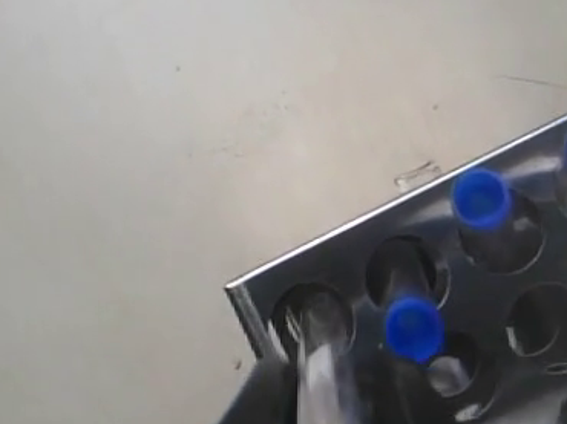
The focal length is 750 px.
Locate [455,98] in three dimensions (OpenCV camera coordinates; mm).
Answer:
(63, -42, 274)

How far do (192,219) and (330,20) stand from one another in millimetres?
91

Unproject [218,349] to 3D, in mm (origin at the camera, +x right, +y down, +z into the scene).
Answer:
(-23, 49, 273)

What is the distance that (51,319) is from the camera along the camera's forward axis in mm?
283

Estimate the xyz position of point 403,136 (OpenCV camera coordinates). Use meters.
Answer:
(0.044, -0.028, 0.275)

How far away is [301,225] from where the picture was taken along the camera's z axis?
0.902 ft

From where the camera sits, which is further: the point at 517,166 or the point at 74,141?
the point at 74,141

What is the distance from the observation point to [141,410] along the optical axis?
0.274 m

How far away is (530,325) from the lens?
18.4 centimetres

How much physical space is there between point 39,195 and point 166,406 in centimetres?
9.2

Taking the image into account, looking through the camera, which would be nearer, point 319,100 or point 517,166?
point 517,166

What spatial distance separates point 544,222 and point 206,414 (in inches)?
5.71

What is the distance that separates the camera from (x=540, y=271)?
0.180m

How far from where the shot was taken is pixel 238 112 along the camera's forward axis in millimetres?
284

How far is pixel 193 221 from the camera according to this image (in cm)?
28.1

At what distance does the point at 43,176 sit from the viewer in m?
0.291

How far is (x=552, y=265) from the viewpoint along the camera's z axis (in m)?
0.180

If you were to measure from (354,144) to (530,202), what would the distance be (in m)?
0.102

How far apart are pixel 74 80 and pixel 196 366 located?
0.385 ft

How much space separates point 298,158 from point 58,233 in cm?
9.2

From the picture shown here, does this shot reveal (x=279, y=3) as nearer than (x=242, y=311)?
No
